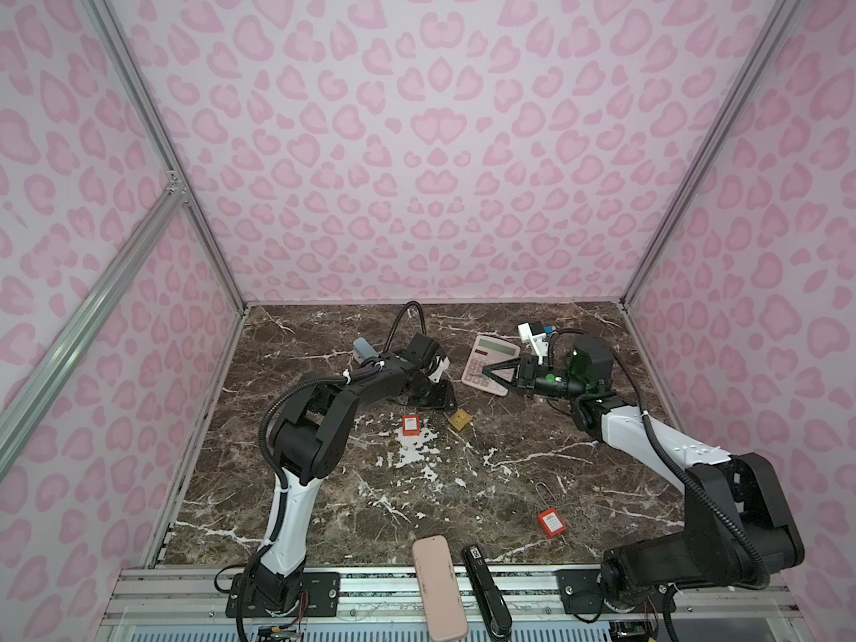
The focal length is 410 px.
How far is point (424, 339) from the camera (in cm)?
83.5
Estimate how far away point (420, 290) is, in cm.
123.7
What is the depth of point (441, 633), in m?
0.690
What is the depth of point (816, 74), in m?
0.688
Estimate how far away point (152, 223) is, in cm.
83.6
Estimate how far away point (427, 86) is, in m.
0.834
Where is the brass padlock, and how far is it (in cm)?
(460, 419), 96.8 cm
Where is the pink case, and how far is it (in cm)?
(445, 615), 70.7 cm
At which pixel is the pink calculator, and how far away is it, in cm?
(487, 351), 108.0 cm
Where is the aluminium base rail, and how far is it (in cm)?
(723, 603), 74.1 cm
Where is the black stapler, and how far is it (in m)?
(499, 621), 0.671 m
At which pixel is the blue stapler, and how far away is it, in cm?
(363, 350), 104.4 cm
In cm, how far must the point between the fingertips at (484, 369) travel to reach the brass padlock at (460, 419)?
21.3
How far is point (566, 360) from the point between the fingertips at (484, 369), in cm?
15.2
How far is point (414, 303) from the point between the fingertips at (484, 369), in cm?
21.1
